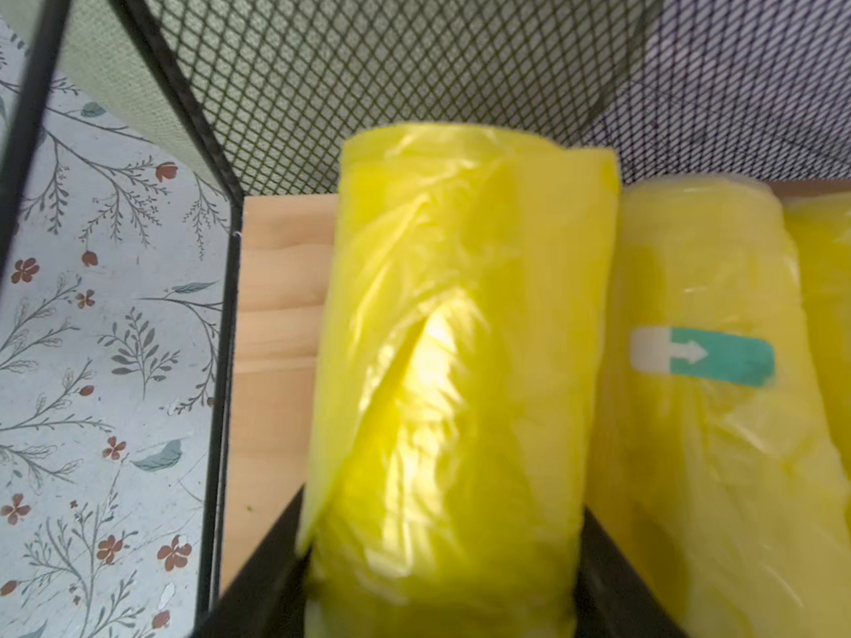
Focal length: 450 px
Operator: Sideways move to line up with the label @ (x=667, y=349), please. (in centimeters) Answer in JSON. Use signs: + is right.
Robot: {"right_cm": 5.3}
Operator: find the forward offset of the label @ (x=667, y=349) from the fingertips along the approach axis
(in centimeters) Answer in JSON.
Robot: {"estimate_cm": 2.1}
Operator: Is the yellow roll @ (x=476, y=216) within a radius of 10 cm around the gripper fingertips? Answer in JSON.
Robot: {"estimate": true}
